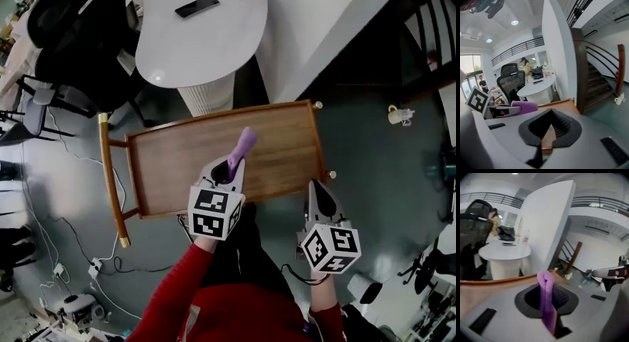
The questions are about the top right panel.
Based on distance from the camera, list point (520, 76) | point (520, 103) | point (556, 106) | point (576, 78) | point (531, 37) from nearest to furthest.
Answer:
point (520, 103) < point (556, 106) < point (576, 78) < point (520, 76) < point (531, 37)

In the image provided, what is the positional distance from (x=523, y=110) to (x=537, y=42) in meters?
4.85

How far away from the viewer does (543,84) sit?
63.3 cm

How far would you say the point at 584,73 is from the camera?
417 millimetres

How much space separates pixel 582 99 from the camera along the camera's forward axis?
1.682 feet

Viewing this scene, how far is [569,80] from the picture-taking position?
457 millimetres

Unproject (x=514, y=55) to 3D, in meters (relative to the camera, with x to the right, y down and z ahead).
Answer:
(-2.597, -2.414, 3.780)

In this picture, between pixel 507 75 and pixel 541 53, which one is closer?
pixel 507 75

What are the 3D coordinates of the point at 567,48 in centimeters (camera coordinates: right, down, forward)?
(18.7, -31.3, 36.3)

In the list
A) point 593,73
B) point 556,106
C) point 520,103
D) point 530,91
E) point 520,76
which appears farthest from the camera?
point 593,73

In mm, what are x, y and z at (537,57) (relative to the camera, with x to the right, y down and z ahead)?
(-563, -2109, 3835)

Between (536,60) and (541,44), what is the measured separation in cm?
138.4

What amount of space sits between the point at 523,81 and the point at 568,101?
842 mm

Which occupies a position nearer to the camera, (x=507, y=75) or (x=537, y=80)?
(x=507, y=75)

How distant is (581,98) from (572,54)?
48.6 centimetres

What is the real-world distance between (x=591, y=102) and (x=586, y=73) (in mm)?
721

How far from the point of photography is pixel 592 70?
3.745 ft

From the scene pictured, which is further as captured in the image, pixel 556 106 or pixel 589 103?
pixel 589 103

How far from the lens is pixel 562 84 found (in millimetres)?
695

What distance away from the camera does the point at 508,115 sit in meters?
0.16

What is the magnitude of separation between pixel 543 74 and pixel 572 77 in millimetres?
514

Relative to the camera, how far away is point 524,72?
2.983 feet

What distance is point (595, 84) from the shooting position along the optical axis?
0.97m
